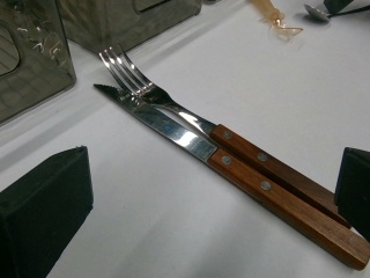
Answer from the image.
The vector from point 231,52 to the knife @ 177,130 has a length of 4.9 in.
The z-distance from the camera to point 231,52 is 9.9 in.
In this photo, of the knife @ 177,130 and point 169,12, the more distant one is point 169,12.
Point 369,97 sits 9.1 in from the camera.
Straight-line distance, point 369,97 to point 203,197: 7.8 in.
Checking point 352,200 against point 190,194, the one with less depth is point 352,200.
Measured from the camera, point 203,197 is 5.8 in away.
